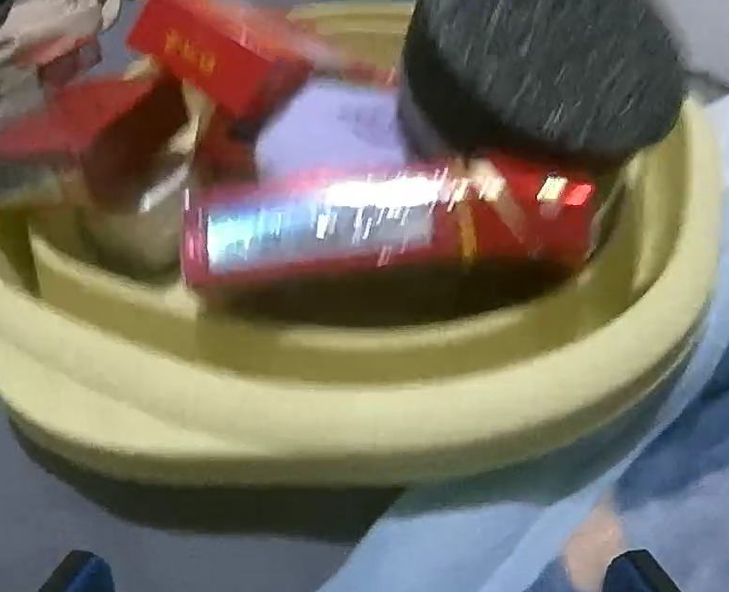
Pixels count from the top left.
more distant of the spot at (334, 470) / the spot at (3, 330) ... The spot at (3, 330).
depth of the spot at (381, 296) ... 12 cm.
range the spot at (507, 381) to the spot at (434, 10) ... 7 cm.
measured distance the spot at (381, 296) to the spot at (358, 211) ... 2 cm.
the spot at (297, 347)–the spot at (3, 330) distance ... 8 cm.
